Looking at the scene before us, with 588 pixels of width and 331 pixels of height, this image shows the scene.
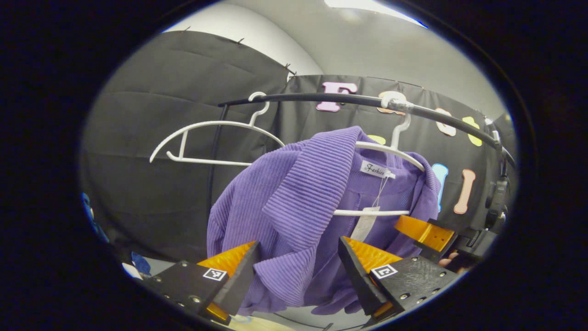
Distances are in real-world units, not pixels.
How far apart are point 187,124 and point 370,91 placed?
1.223 metres

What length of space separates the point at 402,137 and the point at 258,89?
106.1 centimetres

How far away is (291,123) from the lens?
3.293 feet

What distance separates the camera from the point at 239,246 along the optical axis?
0.116 metres

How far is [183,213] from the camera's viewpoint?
2.380 feet

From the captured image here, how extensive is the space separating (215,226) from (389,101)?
0.294 meters

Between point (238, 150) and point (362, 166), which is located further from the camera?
point (238, 150)

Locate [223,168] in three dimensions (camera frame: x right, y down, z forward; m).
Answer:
(-0.466, 0.008, 0.883)

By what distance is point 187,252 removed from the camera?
71.3 centimetres

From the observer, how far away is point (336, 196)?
11.1 centimetres

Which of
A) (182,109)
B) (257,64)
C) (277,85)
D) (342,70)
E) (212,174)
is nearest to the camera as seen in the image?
(212,174)

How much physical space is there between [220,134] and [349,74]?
8.954 ft

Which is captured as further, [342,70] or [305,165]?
[342,70]

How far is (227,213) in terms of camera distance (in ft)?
0.466

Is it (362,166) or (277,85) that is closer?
(362,166)

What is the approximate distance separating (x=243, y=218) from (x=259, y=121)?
996mm

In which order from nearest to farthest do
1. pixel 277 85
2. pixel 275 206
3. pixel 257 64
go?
pixel 275 206
pixel 257 64
pixel 277 85

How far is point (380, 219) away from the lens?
0.187m

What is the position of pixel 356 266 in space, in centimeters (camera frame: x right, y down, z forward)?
(4.6, 8.2, 7.7)

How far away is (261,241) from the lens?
12.9cm

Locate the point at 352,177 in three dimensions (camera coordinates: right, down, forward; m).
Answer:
(0.069, 0.013, 0.164)

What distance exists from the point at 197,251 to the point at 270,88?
62.99 inches

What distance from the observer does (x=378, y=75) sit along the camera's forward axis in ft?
5.639
